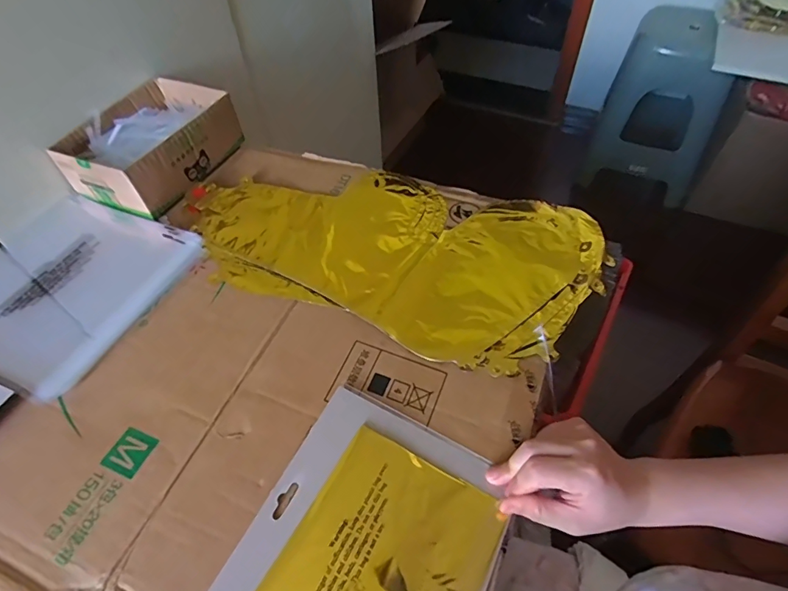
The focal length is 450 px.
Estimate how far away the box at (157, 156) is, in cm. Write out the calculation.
Endpoints: (85, 196), (225, 91)
Real span ~ 22.0 cm
Apparent span = sqrt((225 - 85)**2 + (196 - 91)**2) = 175 px
Depth = focal length * real span / apparent span = 450 * 22.0 / 175 = 56.6 cm
